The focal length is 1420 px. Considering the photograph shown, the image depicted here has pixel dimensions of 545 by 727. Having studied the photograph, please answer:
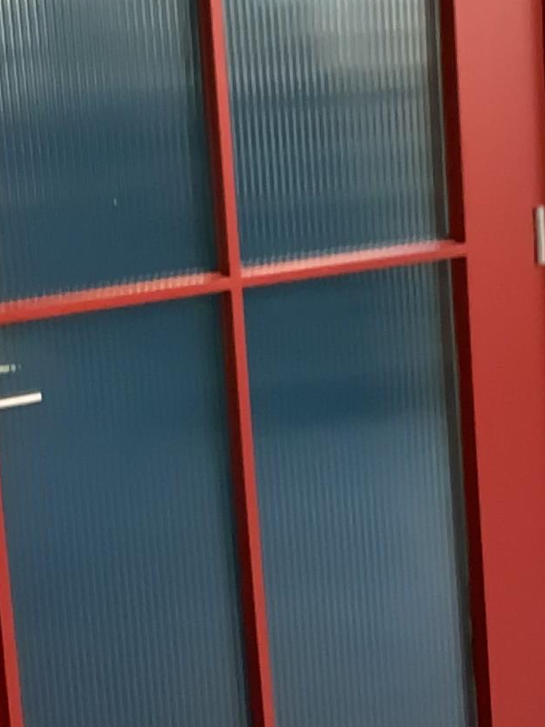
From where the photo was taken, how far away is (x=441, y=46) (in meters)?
2.11

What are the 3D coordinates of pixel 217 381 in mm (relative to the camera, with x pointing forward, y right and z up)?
(2136, -82, -28)

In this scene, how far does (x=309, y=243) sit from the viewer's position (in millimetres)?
2186

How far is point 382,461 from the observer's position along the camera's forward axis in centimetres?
225

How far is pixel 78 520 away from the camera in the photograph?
209 centimetres

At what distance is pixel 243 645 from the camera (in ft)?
7.27

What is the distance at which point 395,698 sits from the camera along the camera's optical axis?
2.36m

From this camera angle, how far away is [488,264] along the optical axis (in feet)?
7.39

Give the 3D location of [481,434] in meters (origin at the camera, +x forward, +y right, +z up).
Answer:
(2.31, 0.33, -0.11)

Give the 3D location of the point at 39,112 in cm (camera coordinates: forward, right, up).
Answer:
(194, -32, 35)

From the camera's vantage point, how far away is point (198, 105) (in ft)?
6.65

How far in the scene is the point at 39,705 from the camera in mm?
2143
